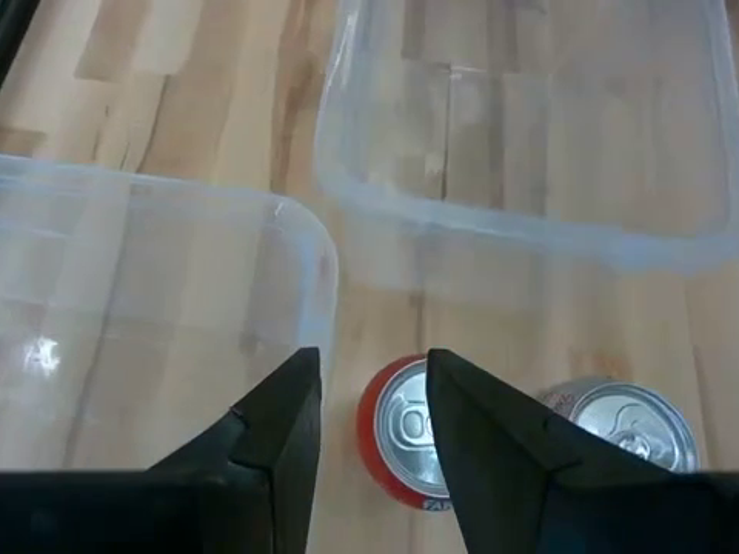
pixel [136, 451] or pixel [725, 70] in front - Pixel [136, 451]
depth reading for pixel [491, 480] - 7.5 centimeters
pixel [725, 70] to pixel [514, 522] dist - 52.6 centimeters
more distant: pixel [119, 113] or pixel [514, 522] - Pixel [119, 113]
